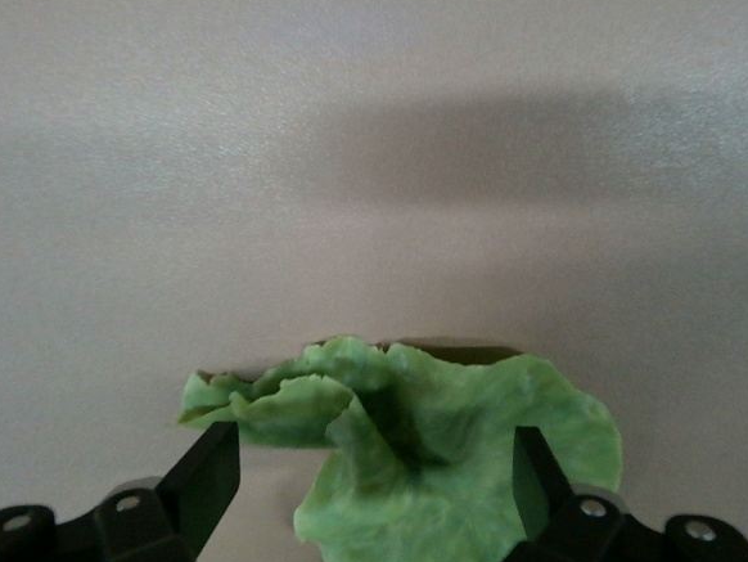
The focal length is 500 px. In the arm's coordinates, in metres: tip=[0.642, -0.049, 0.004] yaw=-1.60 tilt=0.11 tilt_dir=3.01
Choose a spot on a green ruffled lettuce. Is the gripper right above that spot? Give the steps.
Green ruffled lettuce: pixel (413, 486)
Spot straight below the gripper: (376, 452)
Offset right in the picture ≈ 0.012 m
Offset up in the picture ≈ -0.010 m
Picture right, in the arm's axes = (cos(yaw), sin(yaw)) = (cos(-1.60), sin(-1.60)) = (-0.029, -1.000)
Picture up, in the arm's axes = (-sin(yaw), cos(yaw)) = (1.000, -0.029)
Move = offset right · picture right + offset up · picture up = 0.012 · (-0.029, -1.000) + (-0.010) · (1.000, -0.029) = (-0.010, -0.012) m
New position = tip + move = (0.642, -0.049) + (-0.010, -0.012) = (0.632, -0.061) m
Length of the move = √((-0.010)² + (-0.012)²) = 0.016 m
Lined up (within 0.02 m)? 0.016 < 0.02, so yes
